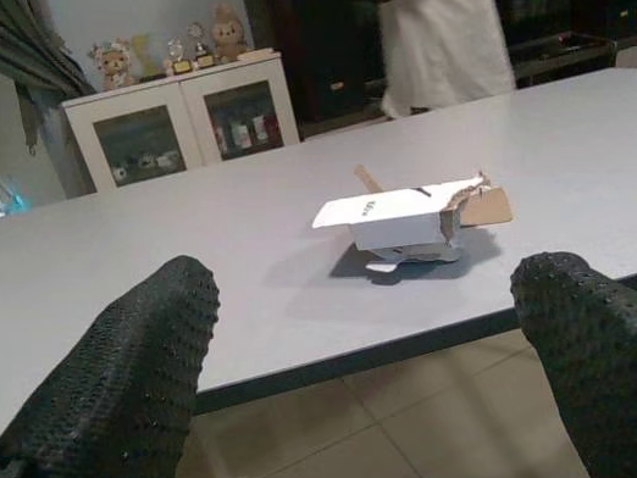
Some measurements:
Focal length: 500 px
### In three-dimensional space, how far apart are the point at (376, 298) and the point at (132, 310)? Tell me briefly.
Roughly 28 cm.

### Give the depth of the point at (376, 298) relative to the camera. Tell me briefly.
The depth is 34 cm.

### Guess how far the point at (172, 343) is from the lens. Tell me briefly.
Roughly 8 cm from the viewpoint.

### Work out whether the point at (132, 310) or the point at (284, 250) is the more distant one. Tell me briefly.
My answer is the point at (284, 250).

